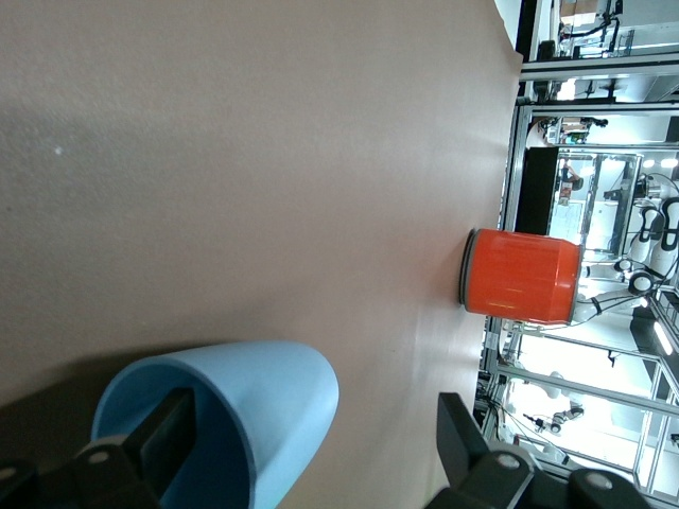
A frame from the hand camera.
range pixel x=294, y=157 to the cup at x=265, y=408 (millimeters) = 159
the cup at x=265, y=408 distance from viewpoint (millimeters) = 156
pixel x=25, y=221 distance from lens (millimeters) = 132
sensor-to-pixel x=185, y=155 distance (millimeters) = 184
